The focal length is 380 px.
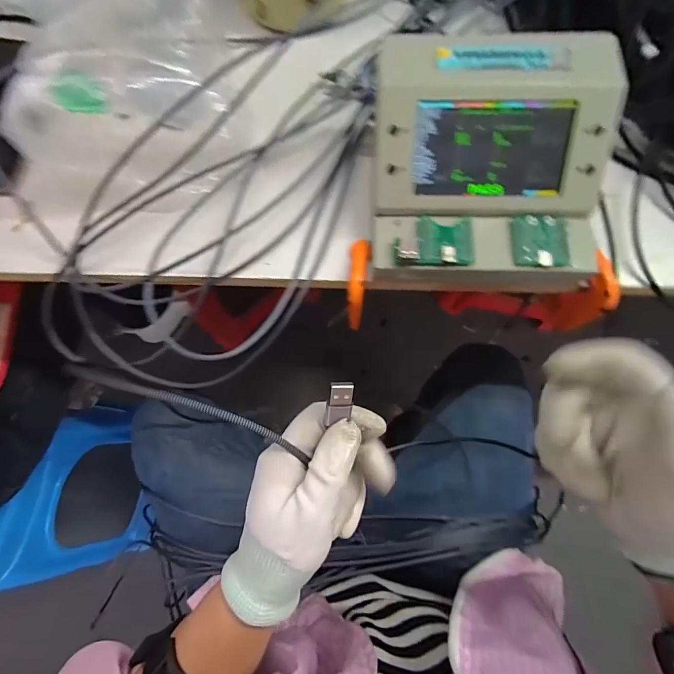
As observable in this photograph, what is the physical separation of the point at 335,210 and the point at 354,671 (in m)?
0.317

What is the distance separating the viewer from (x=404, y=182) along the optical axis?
0.284 m

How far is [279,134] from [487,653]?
413 millimetres

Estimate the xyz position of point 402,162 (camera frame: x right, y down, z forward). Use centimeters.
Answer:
(4.9, -13.0, 28.0)

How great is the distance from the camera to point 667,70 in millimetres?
304

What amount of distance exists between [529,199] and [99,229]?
34.1cm

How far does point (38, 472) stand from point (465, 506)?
2.114 feet

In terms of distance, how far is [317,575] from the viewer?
1.263 ft

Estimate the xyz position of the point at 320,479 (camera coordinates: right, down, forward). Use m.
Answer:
(-0.009, 0.075, 0.199)

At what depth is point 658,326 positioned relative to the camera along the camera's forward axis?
3.761 ft

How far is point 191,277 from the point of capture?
302mm

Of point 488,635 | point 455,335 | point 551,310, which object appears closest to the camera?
point 488,635

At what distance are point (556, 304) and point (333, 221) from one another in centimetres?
22.5

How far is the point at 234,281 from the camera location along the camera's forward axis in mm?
315

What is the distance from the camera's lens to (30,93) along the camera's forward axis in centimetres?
25.9

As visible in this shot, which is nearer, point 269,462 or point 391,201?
point 269,462

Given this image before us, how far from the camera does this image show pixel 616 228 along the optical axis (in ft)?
1.034

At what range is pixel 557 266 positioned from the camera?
280 millimetres

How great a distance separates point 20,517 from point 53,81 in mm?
618

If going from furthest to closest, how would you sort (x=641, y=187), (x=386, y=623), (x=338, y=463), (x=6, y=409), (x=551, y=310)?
(x=6, y=409)
(x=551, y=310)
(x=641, y=187)
(x=386, y=623)
(x=338, y=463)

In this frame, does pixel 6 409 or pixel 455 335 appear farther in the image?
pixel 455 335

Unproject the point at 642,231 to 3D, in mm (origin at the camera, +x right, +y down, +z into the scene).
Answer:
(264, -91, 324)
